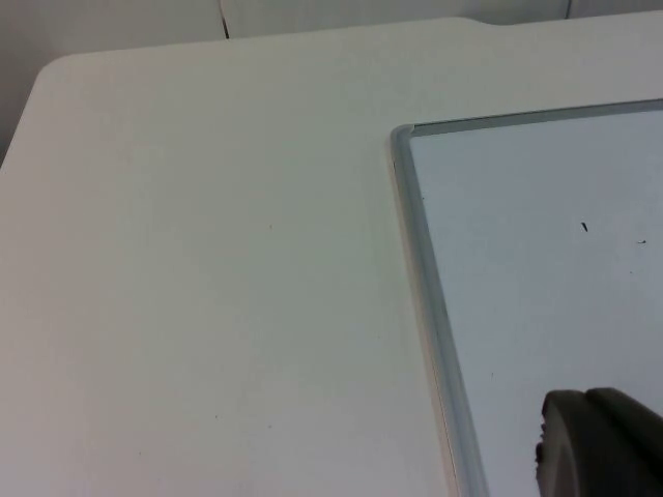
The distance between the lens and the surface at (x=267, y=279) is 49 centimetres.
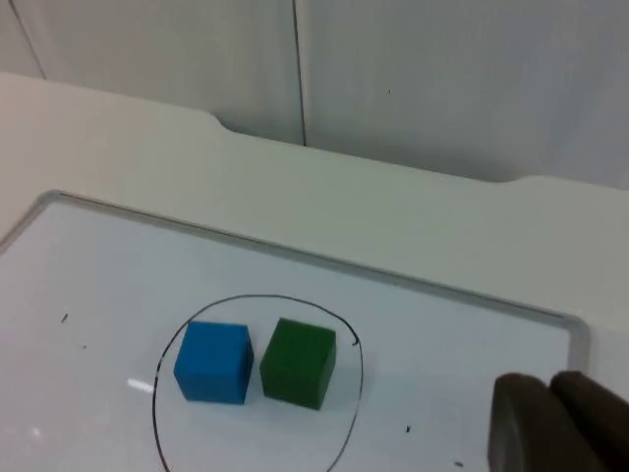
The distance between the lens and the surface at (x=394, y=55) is 64 centimetres.
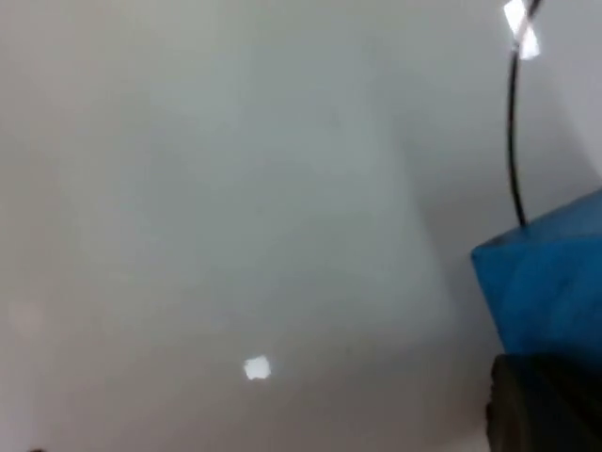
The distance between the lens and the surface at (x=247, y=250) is 11 centimetres.
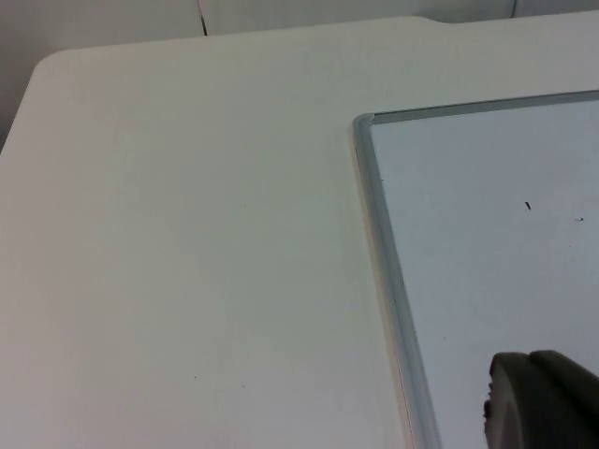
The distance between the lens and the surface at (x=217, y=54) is 70 centimetres.
